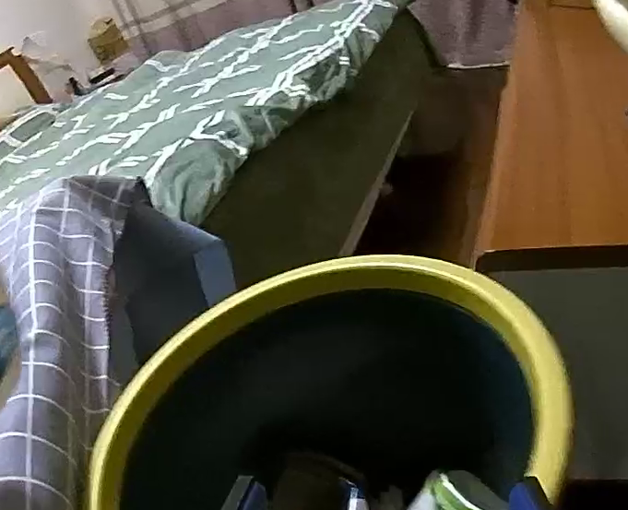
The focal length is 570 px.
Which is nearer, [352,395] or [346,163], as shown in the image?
[352,395]

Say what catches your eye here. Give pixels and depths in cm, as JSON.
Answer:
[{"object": "round yellow-rimmed dark bin", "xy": [327, 477], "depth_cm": 35.3}]

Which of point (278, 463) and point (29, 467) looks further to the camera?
point (278, 463)

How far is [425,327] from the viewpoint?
1.003ft

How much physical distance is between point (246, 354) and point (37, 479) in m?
0.151

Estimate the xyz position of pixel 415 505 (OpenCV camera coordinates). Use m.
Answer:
(0.063, 0.158, 0.329)

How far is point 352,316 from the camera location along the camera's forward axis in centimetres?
32.8

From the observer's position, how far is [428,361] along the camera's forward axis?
1.027ft

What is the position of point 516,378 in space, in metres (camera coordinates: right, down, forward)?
(0.093, 0.055, 0.244)

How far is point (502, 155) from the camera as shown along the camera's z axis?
643 millimetres

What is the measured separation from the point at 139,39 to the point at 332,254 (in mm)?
2599

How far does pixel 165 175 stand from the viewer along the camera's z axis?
910 millimetres

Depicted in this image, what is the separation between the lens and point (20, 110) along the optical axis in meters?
2.573

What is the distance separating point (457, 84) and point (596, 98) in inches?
76.09

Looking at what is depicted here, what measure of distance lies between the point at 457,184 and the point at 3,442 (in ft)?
5.787

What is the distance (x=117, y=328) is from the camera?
1.273 ft

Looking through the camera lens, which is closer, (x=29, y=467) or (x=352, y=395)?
(x=29, y=467)

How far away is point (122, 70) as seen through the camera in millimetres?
3268
